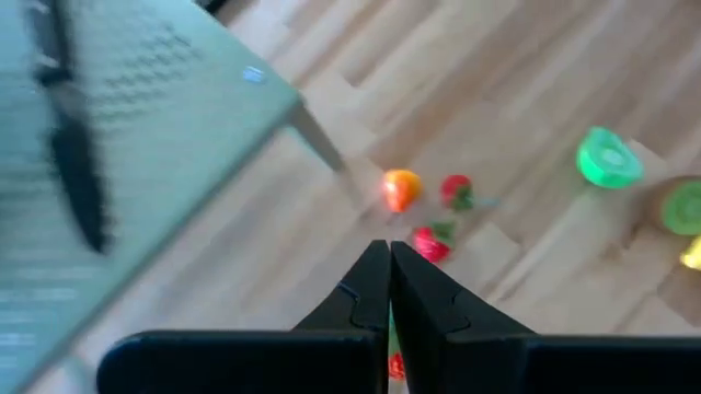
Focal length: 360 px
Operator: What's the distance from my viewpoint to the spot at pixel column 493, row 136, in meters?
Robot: About 0.334 meters
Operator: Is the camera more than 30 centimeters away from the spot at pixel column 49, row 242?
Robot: No
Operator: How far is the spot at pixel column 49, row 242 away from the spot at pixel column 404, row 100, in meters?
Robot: About 0.296 meters
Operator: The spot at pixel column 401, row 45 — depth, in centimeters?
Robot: About 36.3 centimeters
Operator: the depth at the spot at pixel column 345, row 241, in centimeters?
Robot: About 33.0 centimeters
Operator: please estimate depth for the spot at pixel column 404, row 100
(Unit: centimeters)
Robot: About 35.1 centimeters
